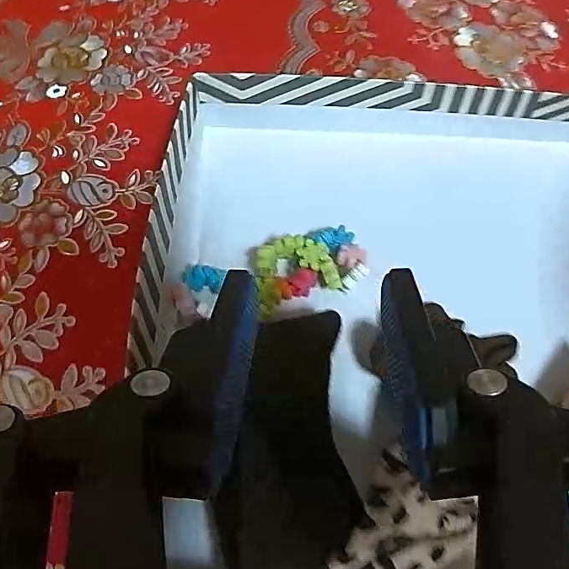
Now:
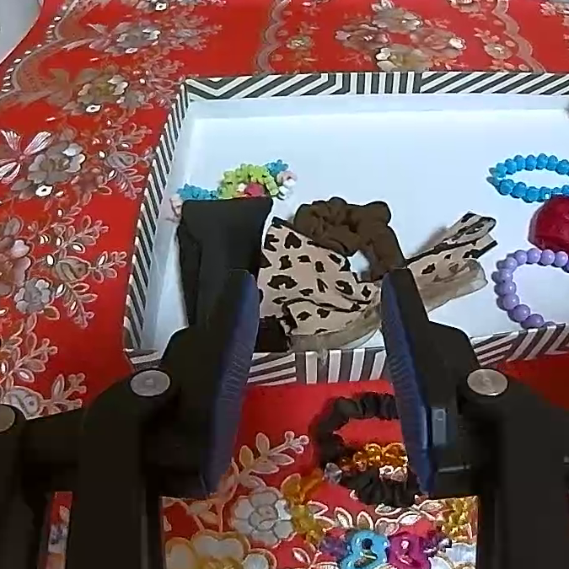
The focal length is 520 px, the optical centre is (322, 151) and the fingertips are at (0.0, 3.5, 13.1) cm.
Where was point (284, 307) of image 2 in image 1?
[384, 557]
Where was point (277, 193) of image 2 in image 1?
[340, 291]
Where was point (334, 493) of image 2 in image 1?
out of view
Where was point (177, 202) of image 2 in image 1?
[184, 301]
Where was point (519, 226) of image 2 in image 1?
out of view
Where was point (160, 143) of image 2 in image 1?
[160, 177]
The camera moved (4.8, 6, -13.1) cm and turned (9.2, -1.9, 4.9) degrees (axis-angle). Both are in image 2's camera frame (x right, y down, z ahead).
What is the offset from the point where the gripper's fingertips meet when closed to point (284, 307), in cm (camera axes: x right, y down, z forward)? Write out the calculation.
Same point in image 1: (384, 557)
Lens distortion: too large to triangulate
Estimated depth: about 22.6 cm
Right of the camera: about -1.7 cm
Down from the camera: about 7.0 cm
Offset = (right, down, depth) - fingertips = (-1.7, 7.0, 22.6) - (0.0, 3.5, 13.1) = (-1.7, 3.5, 9.5) cm
Would closing now pinch that exact spot? no
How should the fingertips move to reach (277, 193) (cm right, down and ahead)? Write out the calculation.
Same point in image 1: (340, 291)
Lens distortion: small
Corrected for the turn = (340, 291) rotated by (-9.2, 1.9, -4.9) degrees = (375, 383)
Shift in y = 383 - 193 = 190 px
Pixels from centre = 383 - 151 = 232 px
Depth = (focal length * move down - pixels from centre * move ahead) / shift = (520 * 6 - 232 * (-13.1)) / 190 = (3120 - (-3039.2)) / 190 = 6159.2 / 190 = 32.4 cm
Right of the camera = (x - centre x) * depth / focal length = (277 - 322) * 32.4 / 520 = -2.8 cm
Down from the camera = (y - centre y) * depth / focal length = (193 - 151) * 32.4 / 520 = 2.6 cm
Offset = (right, down, depth) - fingertips = (-2.8, 2.6, 32.4) - (0.0, 3.5, 13.1) = (-2.8, -0.9, 19.3) cm
Would closing now pinch that exact spot? no
